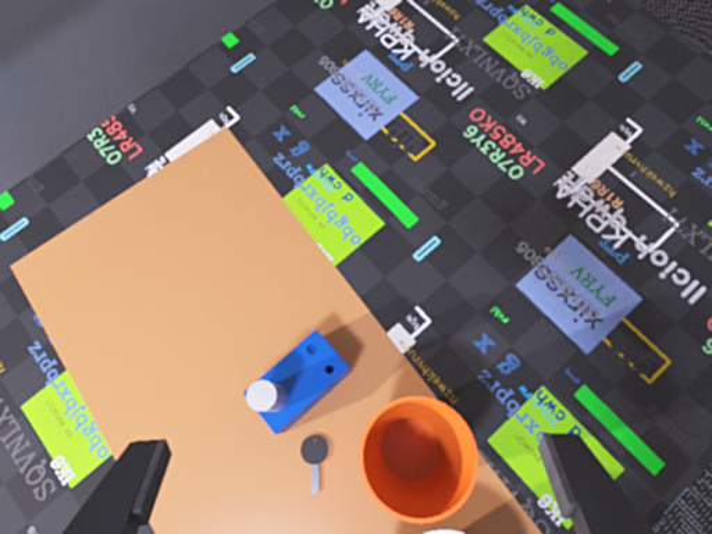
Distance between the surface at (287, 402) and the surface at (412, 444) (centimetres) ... 12.9
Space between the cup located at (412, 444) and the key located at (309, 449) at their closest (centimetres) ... 4.7
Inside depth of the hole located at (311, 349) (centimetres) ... 0.5
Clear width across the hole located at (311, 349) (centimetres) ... 1.0
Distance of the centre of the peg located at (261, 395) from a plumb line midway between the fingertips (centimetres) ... 9.3
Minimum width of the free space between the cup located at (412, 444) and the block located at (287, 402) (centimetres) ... 5.4
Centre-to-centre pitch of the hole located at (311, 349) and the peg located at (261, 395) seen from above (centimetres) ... 5.5
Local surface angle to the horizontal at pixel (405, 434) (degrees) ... 0
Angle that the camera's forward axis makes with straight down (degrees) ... 17
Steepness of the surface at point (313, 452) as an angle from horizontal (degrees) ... 0
